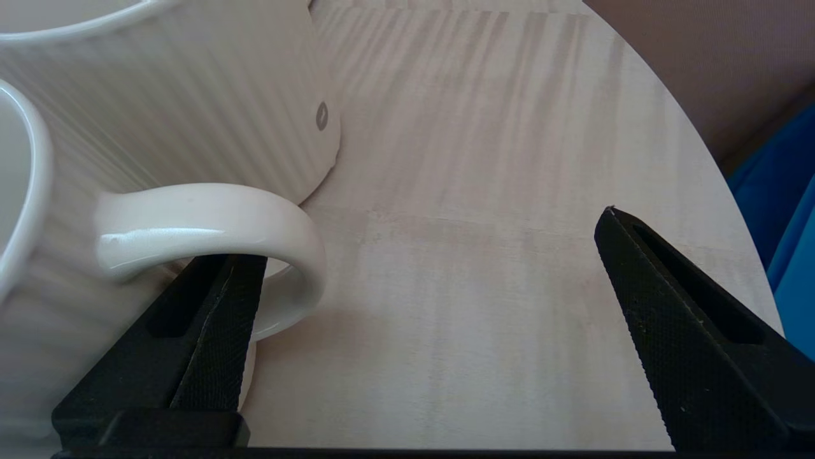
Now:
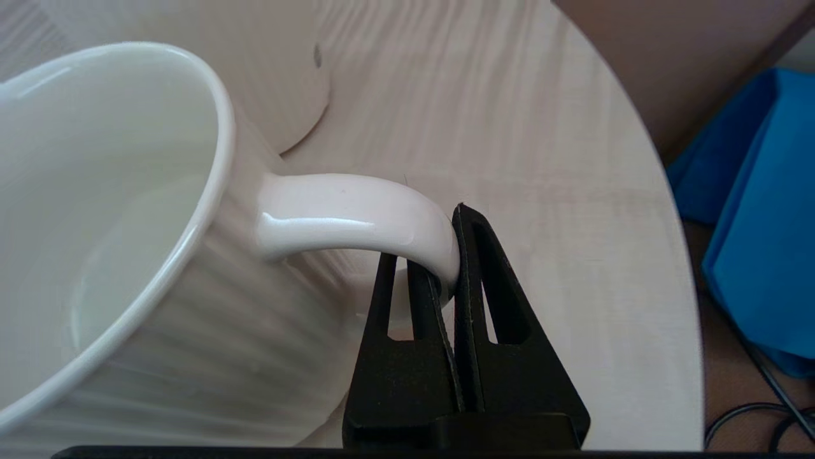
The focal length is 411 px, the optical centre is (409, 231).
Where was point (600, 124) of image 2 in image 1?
[667, 165]
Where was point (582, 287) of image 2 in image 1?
hidden
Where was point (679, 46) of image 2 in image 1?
[729, 67]
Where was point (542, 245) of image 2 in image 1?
[604, 316]
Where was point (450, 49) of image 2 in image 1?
[489, 71]
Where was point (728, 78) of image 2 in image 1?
[782, 102]
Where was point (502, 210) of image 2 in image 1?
[553, 269]
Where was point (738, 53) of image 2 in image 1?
[797, 76]
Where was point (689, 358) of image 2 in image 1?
out of view
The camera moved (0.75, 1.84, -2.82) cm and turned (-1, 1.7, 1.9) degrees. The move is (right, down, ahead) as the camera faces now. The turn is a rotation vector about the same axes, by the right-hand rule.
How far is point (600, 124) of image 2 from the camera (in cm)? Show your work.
Same point in image 1: (667, 165)
Lens distortion: small
Without the rotation = (667, 165) rotated by (1, -1.7, -1.9) degrees = (649, 151)
Parallax in x = 649 − 600 = 49 px
Pixels from centre = 649 − 409 = 240 px
Depth = (focal length × move right − pixels from centre × move ahead) ÷ parallax = (411 × 0.75 − 240 × (-2.82)) ÷ 49 = (308.25 − (-676.8)) ÷ 49 = 985.05 ÷ 49 = 20.1 cm
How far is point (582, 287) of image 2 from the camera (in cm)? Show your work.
Same point in image 1: hidden, so can't triangulate
Depth by eye ≈ 15.8 cm
